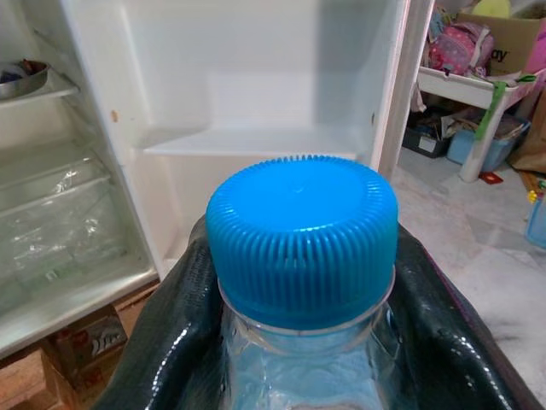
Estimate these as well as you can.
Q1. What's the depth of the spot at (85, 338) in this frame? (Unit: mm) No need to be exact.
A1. 921 mm.

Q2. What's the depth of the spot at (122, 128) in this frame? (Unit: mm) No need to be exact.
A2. 525 mm.

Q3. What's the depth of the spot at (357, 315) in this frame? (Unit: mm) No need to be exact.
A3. 62 mm.

